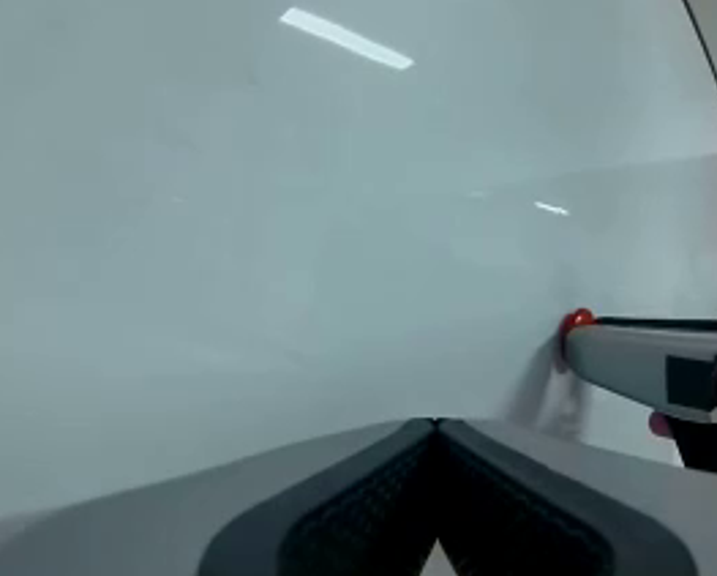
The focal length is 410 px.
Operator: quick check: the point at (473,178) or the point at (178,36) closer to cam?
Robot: point at (178,36)
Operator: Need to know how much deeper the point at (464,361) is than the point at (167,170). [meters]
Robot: 0.066
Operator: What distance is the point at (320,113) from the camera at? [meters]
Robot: 0.126
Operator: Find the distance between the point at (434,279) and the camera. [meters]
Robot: 0.150
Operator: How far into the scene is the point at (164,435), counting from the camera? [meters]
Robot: 0.107
